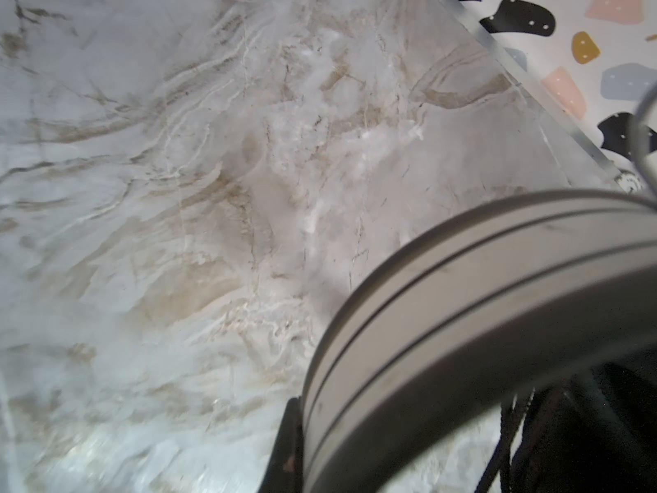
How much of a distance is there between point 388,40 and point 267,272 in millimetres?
176

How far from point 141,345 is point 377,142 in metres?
0.192

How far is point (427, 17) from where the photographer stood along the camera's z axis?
0.217 meters

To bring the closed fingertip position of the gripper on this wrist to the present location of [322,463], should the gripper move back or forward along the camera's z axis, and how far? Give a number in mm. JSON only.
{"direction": "back", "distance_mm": 35}

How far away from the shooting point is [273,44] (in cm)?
18.2

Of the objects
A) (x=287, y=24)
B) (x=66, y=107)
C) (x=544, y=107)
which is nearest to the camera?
(x=66, y=107)

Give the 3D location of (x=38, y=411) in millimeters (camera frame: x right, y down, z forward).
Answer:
(-154, 81, 136)

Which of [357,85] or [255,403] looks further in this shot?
[357,85]

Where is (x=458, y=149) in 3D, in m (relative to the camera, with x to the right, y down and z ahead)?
(0.099, -0.069, 0.220)

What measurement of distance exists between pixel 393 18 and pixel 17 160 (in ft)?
0.806

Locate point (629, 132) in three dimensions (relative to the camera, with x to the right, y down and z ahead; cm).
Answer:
(27.6, -9.8, 27.3)

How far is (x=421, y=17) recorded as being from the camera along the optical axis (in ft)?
0.708

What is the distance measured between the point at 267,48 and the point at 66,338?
0.647 ft

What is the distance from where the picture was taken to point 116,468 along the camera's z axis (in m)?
0.144

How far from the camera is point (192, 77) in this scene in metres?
0.167

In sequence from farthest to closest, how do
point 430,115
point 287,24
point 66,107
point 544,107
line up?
point 544,107 → point 430,115 → point 287,24 → point 66,107

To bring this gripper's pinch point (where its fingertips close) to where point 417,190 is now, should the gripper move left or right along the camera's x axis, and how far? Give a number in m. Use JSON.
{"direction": "right", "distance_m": 0.070}

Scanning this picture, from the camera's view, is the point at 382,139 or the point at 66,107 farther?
the point at 382,139

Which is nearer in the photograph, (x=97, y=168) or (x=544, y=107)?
(x=97, y=168)

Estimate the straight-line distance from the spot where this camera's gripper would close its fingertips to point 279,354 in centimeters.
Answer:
8.7

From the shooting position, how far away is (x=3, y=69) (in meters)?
0.140

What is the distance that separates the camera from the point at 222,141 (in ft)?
0.558

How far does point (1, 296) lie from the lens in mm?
134

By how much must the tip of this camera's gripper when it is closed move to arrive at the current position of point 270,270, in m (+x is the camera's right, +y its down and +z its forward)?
(-0.032, -0.040, 0.083)

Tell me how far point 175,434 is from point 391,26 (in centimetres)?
28.8

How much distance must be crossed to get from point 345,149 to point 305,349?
12.8 cm

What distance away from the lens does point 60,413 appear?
0.138 meters
